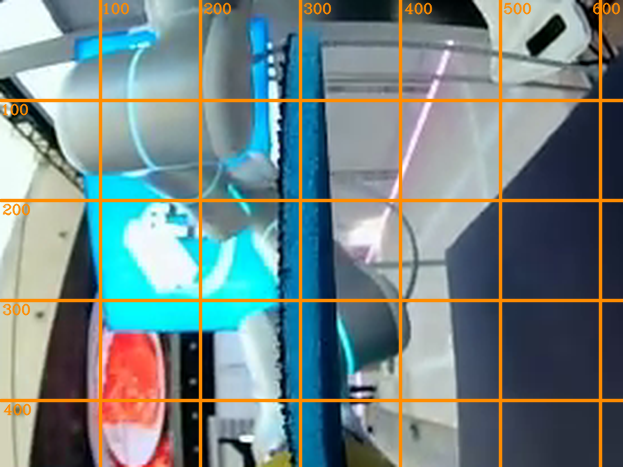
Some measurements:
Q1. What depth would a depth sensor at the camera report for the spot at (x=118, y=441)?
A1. About 6.19 m from the camera.

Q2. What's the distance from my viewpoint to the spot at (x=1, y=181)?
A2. About 4.78 m.

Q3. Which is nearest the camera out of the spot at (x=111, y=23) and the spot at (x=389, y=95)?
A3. Going with the spot at (x=111, y=23).

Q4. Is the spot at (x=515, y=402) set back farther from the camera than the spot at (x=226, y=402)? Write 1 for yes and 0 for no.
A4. 0

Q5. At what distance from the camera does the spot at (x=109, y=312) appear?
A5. The spot at (x=109, y=312) sits about 1.59 m away.

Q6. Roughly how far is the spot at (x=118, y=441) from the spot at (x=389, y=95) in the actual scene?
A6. It's about 5.95 m.

